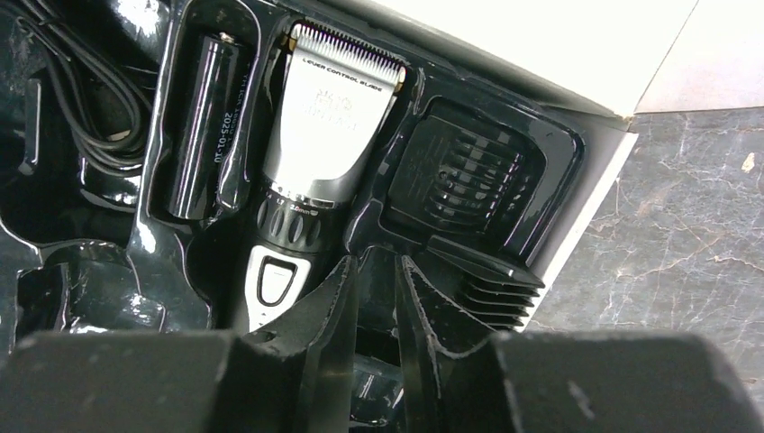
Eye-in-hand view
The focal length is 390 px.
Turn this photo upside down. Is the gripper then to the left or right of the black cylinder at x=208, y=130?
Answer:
left
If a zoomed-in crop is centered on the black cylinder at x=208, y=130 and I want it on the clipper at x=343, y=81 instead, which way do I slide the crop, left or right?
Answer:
right
